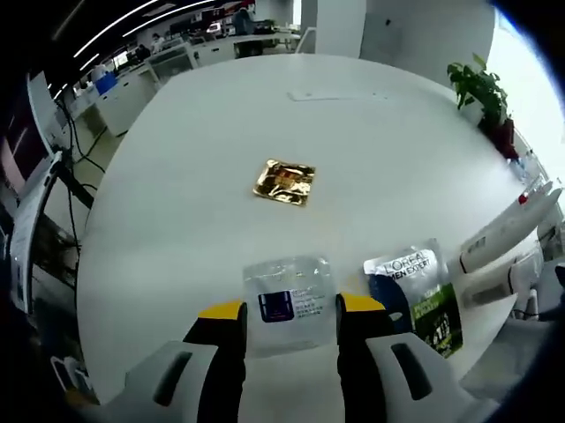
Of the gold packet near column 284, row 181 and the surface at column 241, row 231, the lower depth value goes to the surface at column 241, row 231.
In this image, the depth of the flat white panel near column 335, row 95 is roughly 0.37 metres.
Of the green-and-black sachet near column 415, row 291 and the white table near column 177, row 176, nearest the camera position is the green-and-black sachet.
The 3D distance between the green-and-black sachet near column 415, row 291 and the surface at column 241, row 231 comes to 0.20 metres.
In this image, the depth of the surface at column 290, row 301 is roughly 0.11 metres.
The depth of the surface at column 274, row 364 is 0.12 metres.
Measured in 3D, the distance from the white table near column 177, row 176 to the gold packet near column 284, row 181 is 0.16 metres.
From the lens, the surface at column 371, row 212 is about 0.20 metres away.
